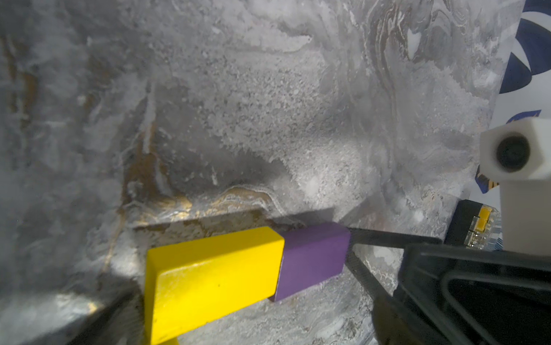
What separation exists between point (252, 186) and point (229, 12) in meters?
0.07

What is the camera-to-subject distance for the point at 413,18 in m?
0.18

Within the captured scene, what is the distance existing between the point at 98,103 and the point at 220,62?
0.04 meters

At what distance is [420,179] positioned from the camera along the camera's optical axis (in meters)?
0.26

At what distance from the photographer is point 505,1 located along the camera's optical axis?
300 millimetres

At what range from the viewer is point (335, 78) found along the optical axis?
0.453 feet

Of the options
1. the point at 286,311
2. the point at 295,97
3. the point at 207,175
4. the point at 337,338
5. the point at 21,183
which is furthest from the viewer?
the point at 337,338

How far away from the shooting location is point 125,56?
7.1cm

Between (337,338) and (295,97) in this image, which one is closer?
(295,97)

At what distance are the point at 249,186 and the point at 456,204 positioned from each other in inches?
15.27

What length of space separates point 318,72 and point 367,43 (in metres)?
0.05

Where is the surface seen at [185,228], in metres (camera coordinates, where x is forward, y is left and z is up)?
(0.099, 0.038, -0.022)

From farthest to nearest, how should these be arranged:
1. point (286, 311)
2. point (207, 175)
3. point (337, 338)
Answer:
point (337, 338) > point (286, 311) > point (207, 175)

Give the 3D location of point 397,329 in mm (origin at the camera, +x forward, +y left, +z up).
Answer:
(84, -40, -48)

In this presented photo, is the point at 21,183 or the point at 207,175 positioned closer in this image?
the point at 21,183

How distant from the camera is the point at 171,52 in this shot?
80 millimetres

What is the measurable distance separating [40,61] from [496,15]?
41.0 cm

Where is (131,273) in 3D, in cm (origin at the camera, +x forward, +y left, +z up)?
(8.9, 5.5, -3.6)

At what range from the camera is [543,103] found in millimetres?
409

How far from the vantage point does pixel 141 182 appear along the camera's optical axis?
8.3 cm

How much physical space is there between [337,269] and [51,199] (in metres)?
0.15

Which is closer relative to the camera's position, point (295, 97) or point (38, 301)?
point (38, 301)

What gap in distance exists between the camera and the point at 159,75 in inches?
3.11
